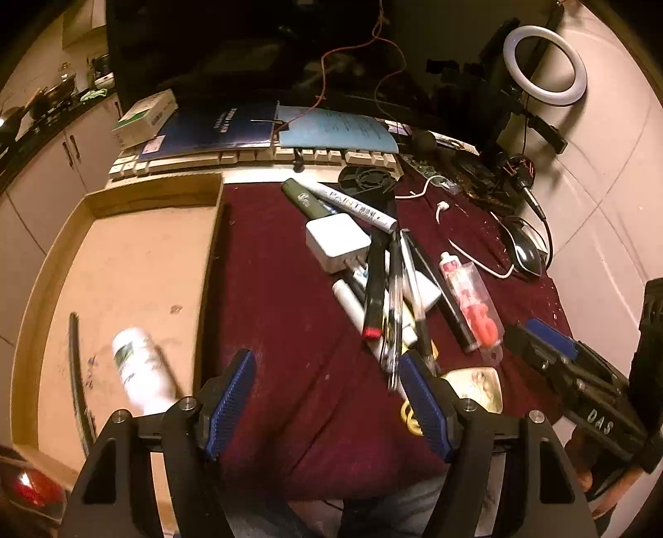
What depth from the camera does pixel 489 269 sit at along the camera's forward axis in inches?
10.61

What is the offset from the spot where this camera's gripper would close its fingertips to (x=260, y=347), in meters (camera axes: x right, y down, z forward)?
(-0.050, 0.012, 0.050)

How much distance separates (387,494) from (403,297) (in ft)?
0.52

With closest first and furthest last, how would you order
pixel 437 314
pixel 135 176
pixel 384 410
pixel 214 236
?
pixel 384 410
pixel 214 236
pixel 437 314
pixel 135 176

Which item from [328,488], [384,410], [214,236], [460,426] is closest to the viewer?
[460,426]

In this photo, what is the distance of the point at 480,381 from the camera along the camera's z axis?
0.17m

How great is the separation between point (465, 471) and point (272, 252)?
220 millimetres

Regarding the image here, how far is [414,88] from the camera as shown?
295mm

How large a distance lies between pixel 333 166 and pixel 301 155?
0.05 m

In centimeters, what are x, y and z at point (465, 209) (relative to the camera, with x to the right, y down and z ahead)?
(20.8, -11.4, 33.2)

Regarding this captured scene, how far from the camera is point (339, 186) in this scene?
11.10 inches

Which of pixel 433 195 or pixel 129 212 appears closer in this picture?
pixel 129 212

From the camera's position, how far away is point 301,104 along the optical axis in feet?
1.10

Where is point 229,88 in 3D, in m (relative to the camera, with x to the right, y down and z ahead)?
(-0.154, -0.308, 0.289)

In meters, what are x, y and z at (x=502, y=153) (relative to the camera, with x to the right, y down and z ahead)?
(0.294, -0.220, 0.311)

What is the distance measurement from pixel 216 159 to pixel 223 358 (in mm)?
246

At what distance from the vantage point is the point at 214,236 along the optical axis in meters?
0.20

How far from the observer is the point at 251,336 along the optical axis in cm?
18.4

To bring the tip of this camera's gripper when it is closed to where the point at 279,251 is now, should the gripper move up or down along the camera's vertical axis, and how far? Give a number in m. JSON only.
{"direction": "up", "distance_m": 0.065}

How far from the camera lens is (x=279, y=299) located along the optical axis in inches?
8.12

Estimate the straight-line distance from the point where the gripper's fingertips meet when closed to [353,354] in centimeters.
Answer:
6.5

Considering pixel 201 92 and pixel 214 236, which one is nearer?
pixel 214 236

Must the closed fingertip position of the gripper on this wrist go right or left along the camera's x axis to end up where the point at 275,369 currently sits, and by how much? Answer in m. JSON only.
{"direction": "left", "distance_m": 0.037}

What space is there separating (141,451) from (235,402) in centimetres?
4.4

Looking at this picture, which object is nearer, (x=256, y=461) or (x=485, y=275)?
(x=256, y=461)

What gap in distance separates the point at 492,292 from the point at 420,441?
0.612 feet

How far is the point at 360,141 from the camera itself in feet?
1.05
